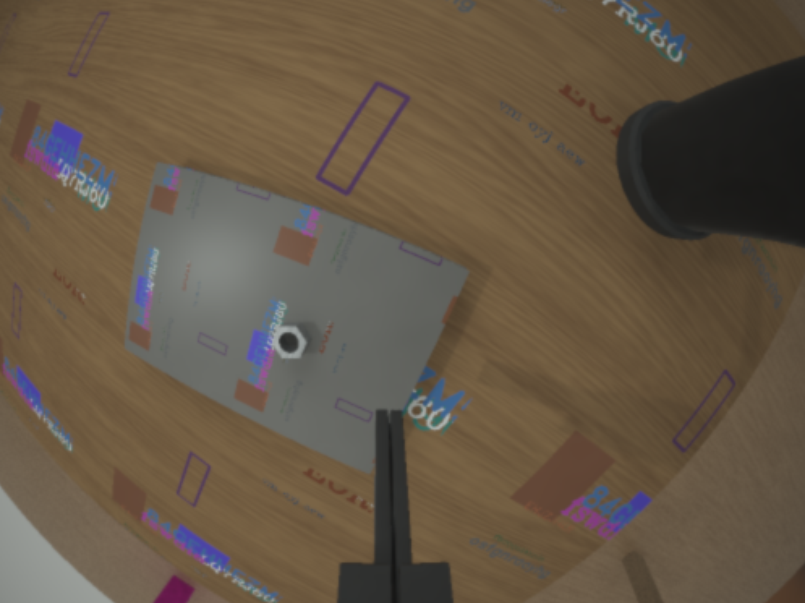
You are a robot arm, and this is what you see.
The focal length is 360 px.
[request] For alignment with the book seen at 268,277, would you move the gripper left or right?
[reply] left
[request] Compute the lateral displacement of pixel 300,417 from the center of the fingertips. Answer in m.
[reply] 0.055 m left
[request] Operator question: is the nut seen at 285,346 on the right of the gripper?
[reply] no
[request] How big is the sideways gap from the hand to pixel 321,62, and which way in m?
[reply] 0.041 m left
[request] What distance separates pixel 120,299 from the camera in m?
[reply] 0.257 m
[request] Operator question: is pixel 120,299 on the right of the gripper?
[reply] no
